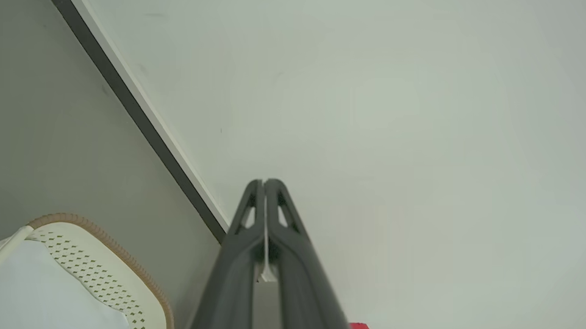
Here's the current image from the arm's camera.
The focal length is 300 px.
The depth of the spot at pixel x=309, y=145 is 73 centimeters.
The segment joining the spot at pixel x=90, y=315 and the spot at pixel x=191, y=35 has a length of 55 centimeters.
The spot at pixel x=303, y=10 lies at roughly 56 centimeters from the camera.
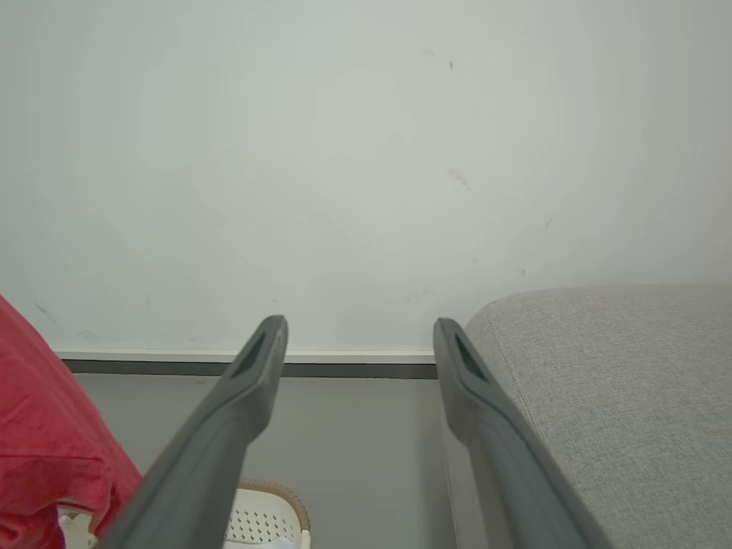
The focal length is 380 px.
The depth of the spot at pixel x=95, y=194 is 70 centimeters.
The segment joining the spot at pixel x=467, y=211 and the spot at pixel x=49, y=193 has a length of 78 centimeters.
The spot at pixel x=114, y=261 lies at roughly 75 centimeters from the camera.
